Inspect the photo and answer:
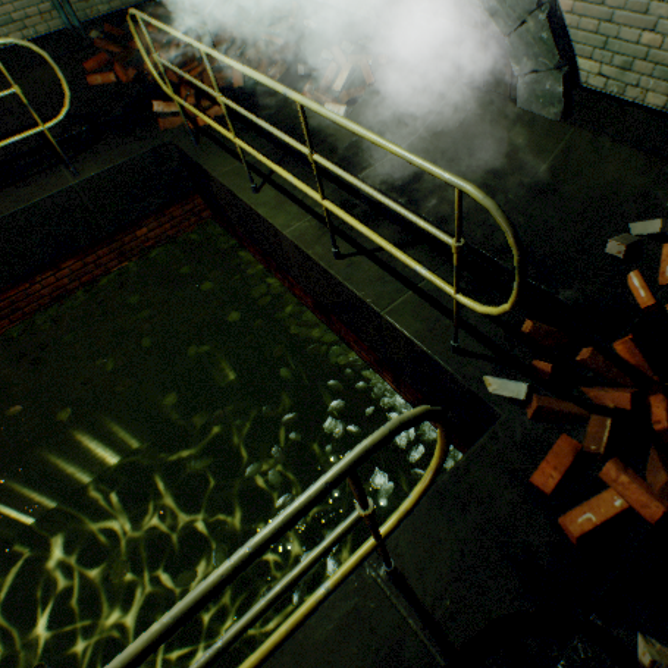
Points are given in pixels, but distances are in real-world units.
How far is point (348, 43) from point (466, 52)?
1561 millimetres

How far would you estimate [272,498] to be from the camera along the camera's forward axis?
7856 mm

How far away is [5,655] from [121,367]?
13.3 feet

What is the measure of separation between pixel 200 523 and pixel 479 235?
21.4 ft

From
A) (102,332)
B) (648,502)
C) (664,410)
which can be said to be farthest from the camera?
(102,332)

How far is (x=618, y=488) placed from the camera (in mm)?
2294

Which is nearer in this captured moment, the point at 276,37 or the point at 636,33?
the point at 636,33

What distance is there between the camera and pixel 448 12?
391 cm

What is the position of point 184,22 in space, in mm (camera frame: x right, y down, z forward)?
(-1985, -4197, 6196)

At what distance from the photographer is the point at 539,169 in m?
3.49

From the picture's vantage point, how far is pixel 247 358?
8.37 m

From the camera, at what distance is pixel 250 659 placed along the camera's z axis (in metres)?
1.76

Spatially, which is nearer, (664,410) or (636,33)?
(664,410)

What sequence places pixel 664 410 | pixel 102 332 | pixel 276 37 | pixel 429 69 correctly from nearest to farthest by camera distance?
1. pixel 664 410
2. pixel 429 69
3. pixel 276 37
4. pixel 102 332

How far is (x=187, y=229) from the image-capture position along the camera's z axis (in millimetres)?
6162

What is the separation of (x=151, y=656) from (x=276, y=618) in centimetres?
172

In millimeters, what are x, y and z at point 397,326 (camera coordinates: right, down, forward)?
(443, -63, 3172)

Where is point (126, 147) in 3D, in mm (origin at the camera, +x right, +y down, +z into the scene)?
(-2250, -2083, 5294)

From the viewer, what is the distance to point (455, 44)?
12.9 ft

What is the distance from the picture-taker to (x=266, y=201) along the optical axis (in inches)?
168

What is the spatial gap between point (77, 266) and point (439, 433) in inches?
207

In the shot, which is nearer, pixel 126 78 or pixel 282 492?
pixel 126 78

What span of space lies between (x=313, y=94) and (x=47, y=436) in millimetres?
5615
